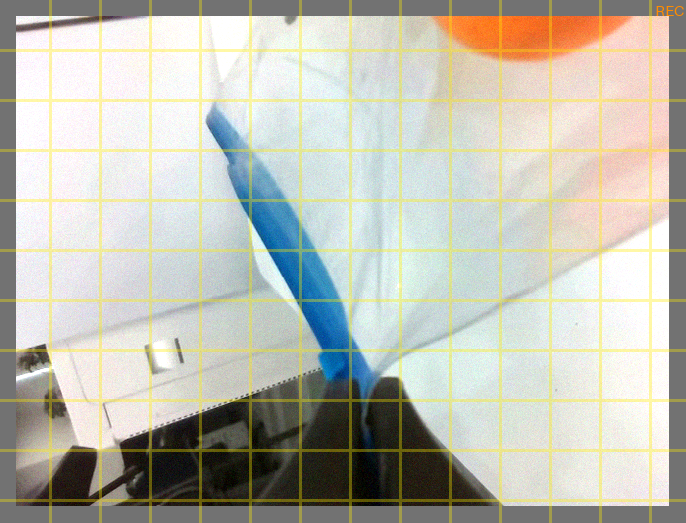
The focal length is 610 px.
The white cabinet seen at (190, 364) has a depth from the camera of 128.1 centimetres.
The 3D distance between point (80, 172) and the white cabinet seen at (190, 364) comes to 59.5 centimetres.
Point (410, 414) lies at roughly 10.0 centimetres from the camera.
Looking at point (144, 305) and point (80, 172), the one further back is point (144, 305).
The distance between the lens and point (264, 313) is 127.1 centimetres.
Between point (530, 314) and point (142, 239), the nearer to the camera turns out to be point (530, 314).
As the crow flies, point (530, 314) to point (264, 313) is 104.5 centimetres.
